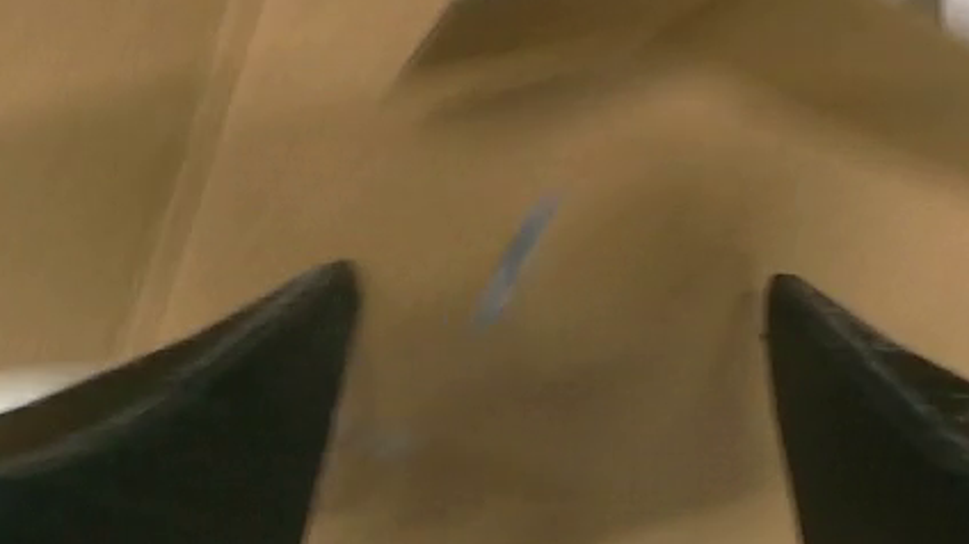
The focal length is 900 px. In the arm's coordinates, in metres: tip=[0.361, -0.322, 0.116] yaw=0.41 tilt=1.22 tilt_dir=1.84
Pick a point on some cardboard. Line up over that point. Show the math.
Cardboard: pixel (145, 108)
Spot straight below the gripper: (534, 301)
Error right in the picture ≈ -0.066 m
Error up in the picture ≈ 0.022 m
Picture right, in the arm's axes = (cos(yaw), sin(yaw)) = (cos(0.41), sin(0.41)) = (0.917, 0.399)
Picture up, in the arm's axes = (-sin(yaw), cos(yaw)) = (-0.399, 0.917)
Move = error right · picture right + error up · picture up = -0.066 · (0.917, 0.399) + 0.022 · (-0.399, 0.917) = (-0.069, -0.006) m
Goal = tip + move = (0.361, -0.322) + (-0.069, -0.006) = (0.292, -0.328) m
Distance to move = √((-0.069)² + (-0.006)²) = 0.069 m
Already lined up (within 0.02 m)? 0.069 ≥ 0.02, so no
